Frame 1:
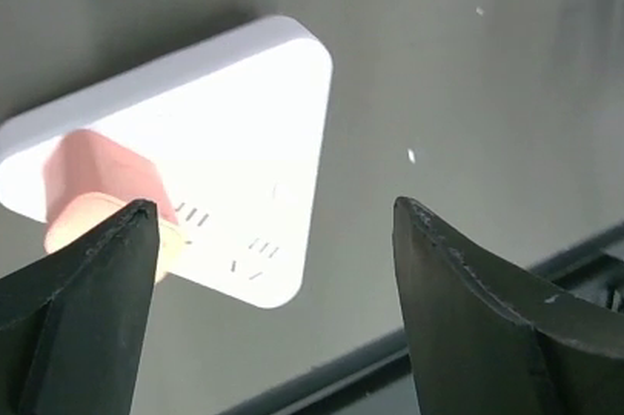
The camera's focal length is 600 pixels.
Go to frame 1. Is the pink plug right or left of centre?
left
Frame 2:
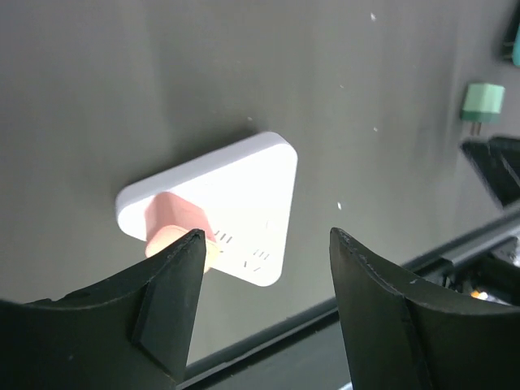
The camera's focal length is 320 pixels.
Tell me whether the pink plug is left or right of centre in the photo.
left
